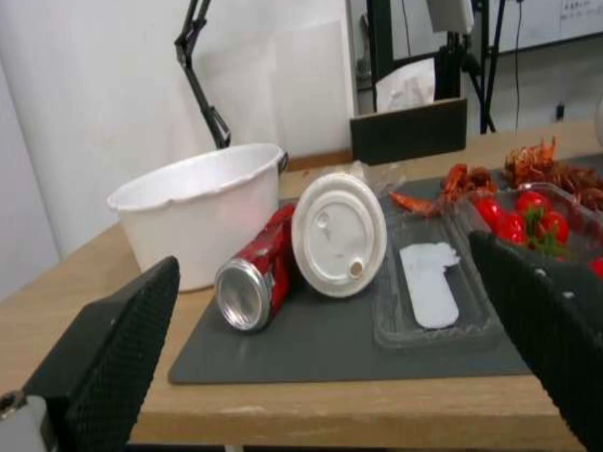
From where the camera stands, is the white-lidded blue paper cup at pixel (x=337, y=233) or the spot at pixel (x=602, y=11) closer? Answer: The white-lidded blue paper cup at pixel (x=337, y=233)
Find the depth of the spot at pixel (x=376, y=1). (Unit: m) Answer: Approx. 0.886 m
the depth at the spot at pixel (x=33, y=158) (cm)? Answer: Approx. 100.3 cm
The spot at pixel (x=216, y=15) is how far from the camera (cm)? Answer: Approx. 82.3 cm
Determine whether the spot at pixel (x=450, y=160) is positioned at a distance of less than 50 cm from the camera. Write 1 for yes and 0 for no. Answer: 0
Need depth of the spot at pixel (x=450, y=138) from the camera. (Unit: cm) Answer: Approx. 71.8 cm
